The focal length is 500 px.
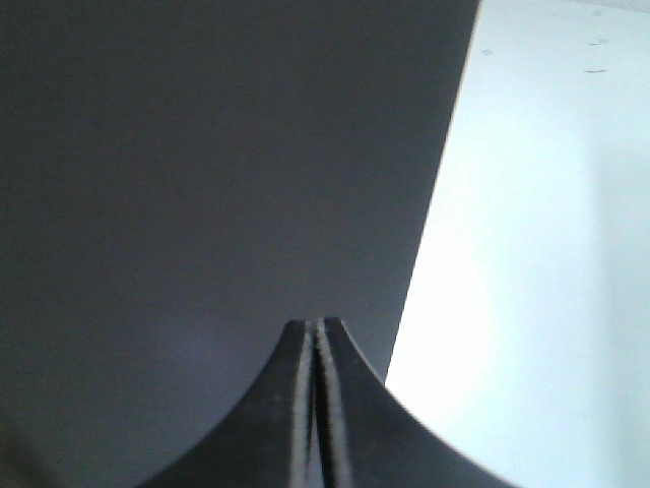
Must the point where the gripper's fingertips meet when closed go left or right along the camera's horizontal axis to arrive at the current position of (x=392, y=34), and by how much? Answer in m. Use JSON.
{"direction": "right", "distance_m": 0.075}

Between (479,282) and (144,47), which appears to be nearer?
(144,47)

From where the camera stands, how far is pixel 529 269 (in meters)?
1.281

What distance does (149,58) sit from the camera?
1.515 ft

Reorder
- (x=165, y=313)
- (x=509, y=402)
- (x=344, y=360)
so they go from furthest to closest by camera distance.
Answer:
(x=509, y=402)
(x=165, y=313)
(x=344, y=360)

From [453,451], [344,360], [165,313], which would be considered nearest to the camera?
[453,451]

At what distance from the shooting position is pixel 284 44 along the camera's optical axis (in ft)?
1.582

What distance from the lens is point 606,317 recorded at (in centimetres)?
119.0

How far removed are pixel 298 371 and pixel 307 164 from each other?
0.380 meters

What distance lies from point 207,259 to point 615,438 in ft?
3.334

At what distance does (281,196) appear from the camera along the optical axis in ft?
1.484

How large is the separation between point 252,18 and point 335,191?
183 millimetres

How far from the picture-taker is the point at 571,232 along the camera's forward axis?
1.333 meters

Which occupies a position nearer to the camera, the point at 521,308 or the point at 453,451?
the point at 453,451

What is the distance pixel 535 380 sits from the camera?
3.671 ft

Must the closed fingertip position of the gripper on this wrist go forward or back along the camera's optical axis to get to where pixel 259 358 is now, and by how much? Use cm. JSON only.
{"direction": "forward", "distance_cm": 30.6}

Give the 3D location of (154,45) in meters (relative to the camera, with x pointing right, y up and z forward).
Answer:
(-0.148, 0.162, 0.464)

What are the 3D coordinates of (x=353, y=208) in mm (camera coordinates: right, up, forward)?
(35, 12, 463)

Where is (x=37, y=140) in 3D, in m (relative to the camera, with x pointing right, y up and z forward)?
(-0.245, 0.071, 0.444)

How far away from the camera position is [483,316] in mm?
1178

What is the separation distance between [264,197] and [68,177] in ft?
0.556

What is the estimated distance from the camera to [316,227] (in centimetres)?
45.2

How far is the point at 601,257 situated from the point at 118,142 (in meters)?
1.242

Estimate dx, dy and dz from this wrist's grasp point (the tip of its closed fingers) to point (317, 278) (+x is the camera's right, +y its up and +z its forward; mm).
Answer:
(1, -20, 324)

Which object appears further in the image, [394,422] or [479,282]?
[479,282]

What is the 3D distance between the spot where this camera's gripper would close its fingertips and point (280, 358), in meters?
0.027

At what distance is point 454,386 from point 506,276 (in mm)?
339
